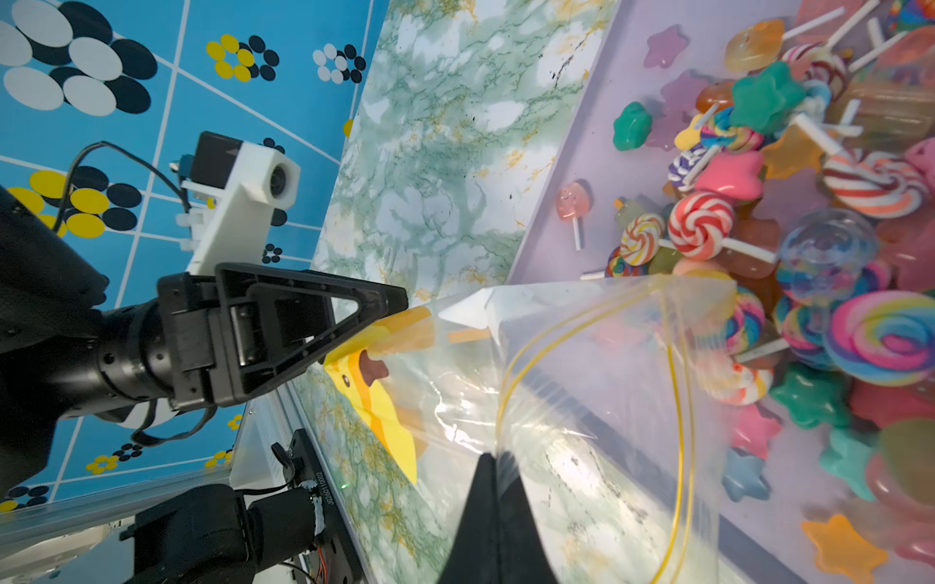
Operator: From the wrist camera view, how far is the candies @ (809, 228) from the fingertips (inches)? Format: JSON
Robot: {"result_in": 5.2}
